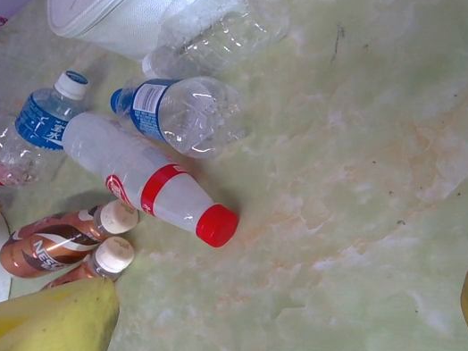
Reading the picture downward from its upper edge, which comes last, the blue-capped bottle at (30, 157) or the red cap at (217, 225)? Return JSON. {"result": "the red cap"}
If a robot used the blue-capped bottle at (30, 157)'s position as its estimate of where the red cap at (217, 225) is, which way would that estimate be off in the image, right or left? Return JSON. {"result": "left"}
If the true camera distance of the red cap at (217, 225) were mistakenly recorded as the distance of the blue-capped bottle at (30, 157), would the recorded value for the blue-capped bottle at (30, 157) be too high or too low? Return JSON. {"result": "too low"}
If an editor dragged the two together until they overlapped, respecting occlusion by depth, which of the blue-capped bottle at (30, 157) or the red cap at (217, 225) would get covered? Return JSON. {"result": "the blue-capped bottle"}
With the picture turned half a revolution, where would the gripper lie relative to the red cap at (217, 225), right or left? Return JSON. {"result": "left"}
